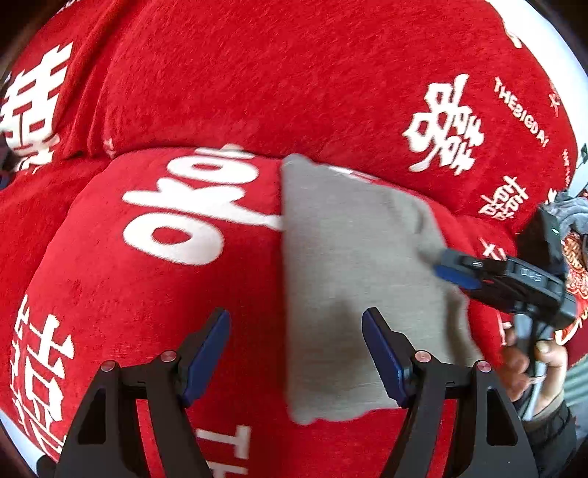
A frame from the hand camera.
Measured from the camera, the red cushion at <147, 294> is 6.6 inches away.
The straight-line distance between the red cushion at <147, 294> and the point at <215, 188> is 6.2 inches.
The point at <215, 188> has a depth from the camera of 10.6 inches.
